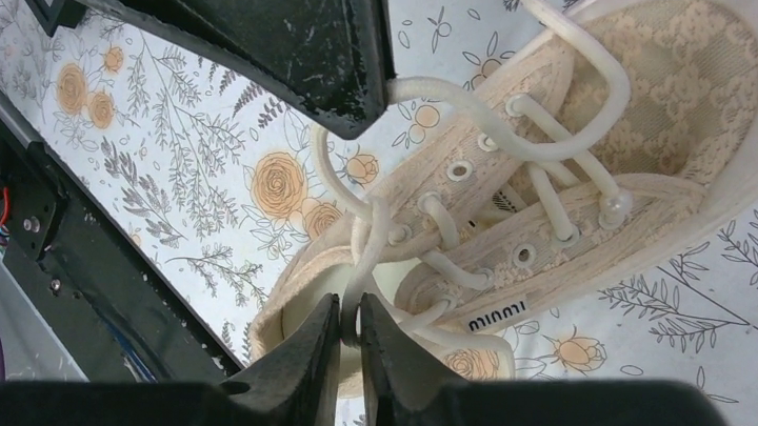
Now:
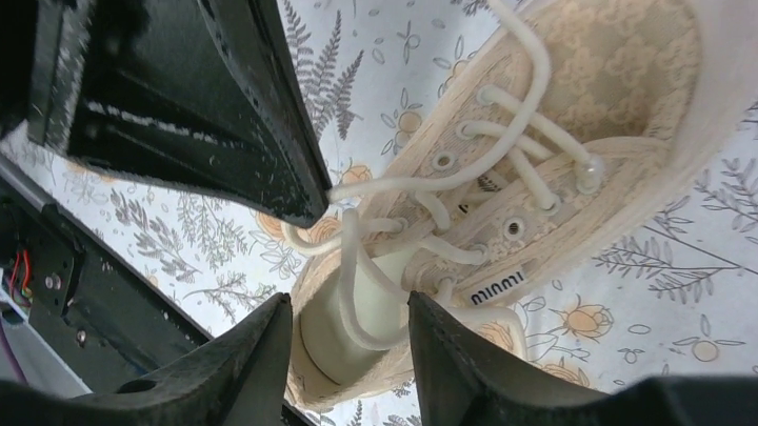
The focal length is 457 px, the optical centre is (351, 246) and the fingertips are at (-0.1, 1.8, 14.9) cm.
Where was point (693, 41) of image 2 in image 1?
[755, 81]
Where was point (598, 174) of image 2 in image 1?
[624, 210]
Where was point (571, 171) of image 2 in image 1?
[595, 203]
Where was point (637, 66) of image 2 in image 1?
[686, 99]
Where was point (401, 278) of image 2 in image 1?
[396, 292]
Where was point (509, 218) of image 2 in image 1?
[521, 243]
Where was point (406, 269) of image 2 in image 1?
[403, 283]
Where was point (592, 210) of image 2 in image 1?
[609, 247]
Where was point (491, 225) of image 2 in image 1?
[501, 249]
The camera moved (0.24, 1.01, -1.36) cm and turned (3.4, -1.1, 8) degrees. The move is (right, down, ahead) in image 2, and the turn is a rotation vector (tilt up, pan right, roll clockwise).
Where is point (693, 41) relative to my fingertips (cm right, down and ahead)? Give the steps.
Same point in image 1: (755, 81)
Lens distortion: small
Without the rotation = (755, 81) rotated by (-3.4, 1.1, -8) degrees = (736, 54)
Disparity in x = 736 - 693 = 43 px
Pixels from centre = 736 - 351 = 385 px
Depth = (focal length * move right - pixels from centre * move ahead) / disparity = (457 * 0.24 - 385 * (-1.36)) / 43 = (109.68 - (-523.6)) / 43 = 633.28 / 43 = 14.7 cm
Right of the camera: about 11.2 cm
Down from the camera: about -6.7 cm
From the fingertips = (right, down, depth) - fingertips = (11.2, -6.7, 14.7) - (-0.1, 1.8, 14.9) = (11.3, -8.5, -0.2) cm
Would the fingertips close on that exact spot? no
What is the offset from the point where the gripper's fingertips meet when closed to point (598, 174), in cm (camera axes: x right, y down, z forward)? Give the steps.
Same point in image 1: (624, 210)
Lens distortion: small
Without the rotation = (624, 210) rotated by (-3.4, 1.1, -8) degrees = (629, 198)
Disparity in x = 629 - 598 = 31 px
Pixels from centre = 629 - 351 = 278 px
Depth = (focal length * move right - pixels from centre * move ahead) / disparity = (457 * 0.24 - 278 * (-1.36)) / 31 = (109.68 - (-378.08)) / 31 = 487.76 / 31 = 15.7 cm
Right of the camera = (x - centre x) * depth / focal length = (598 - 351) * 15.7 / 457 = 8.5 cm
Down from the camera = (y - centre y) * depth / focal length = (174 - 246) * 15.7 / 457 = -2.5 cm
From the fingertips = (right, down, depth) - fingertips = (8.5, -2.5, 15.7) - (-0.1, 1.8, 14.9) = (8.6, -4.3, 0.8) cm
Would the fingertips close on that exact spot? no
